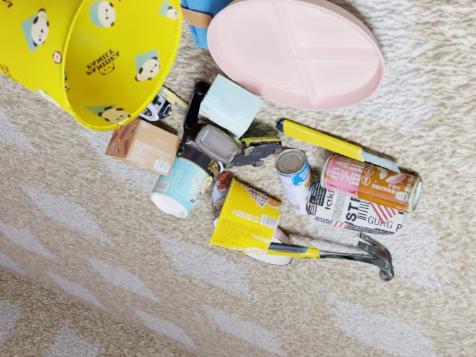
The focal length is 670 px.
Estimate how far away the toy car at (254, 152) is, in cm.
111.0
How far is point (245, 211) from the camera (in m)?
1.228
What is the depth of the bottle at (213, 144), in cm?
108.3
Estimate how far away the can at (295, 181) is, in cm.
113.9
